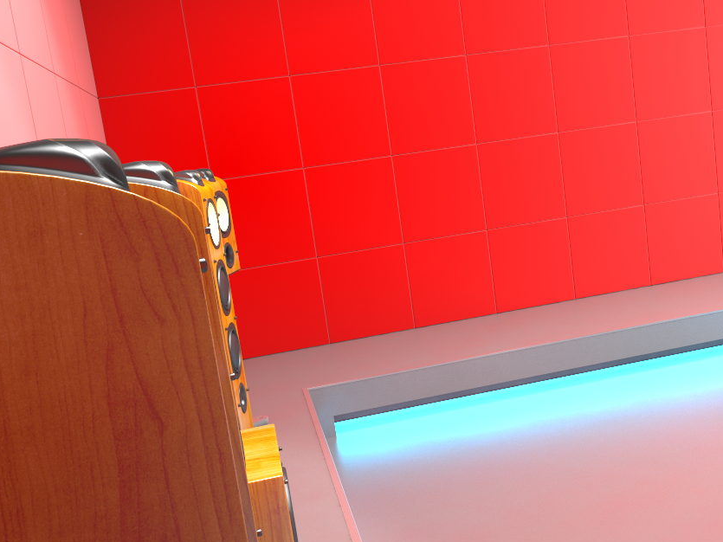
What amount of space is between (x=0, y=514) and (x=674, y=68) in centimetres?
477

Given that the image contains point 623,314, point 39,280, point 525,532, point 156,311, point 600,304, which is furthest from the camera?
point 600,304

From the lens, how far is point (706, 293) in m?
4.25

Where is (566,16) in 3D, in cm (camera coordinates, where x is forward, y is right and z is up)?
(436, 118, 146)

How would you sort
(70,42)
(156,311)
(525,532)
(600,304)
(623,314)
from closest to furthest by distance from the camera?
1. (156,311)
2. (525,532)
3. (70,42)
4. (623,314)
5. (600,304)

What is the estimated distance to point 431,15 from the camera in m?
4.24

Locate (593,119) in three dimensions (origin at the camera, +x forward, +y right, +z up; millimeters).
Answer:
(4465, 1364, 893)

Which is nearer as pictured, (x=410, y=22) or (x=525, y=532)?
(x=525, y=532)

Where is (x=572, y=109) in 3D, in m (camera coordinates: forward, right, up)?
(4.44, 1.23, 0.94)

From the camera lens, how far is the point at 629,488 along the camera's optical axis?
267 cm

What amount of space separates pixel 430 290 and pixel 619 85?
165 centimetres

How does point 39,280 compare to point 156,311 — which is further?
point 156,311

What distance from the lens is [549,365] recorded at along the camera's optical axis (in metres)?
3.75

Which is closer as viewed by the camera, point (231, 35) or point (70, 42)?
point (70, 42)

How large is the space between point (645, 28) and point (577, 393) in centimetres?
224

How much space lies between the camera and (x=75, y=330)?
17.0 inches

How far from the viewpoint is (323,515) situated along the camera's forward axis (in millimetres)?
2265

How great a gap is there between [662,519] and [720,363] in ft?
5.45

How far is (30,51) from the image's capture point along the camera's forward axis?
269cm

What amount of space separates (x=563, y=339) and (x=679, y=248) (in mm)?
1414

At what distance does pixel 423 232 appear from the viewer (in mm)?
4378

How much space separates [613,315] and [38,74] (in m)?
2.97

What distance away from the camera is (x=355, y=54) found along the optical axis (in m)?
4.20
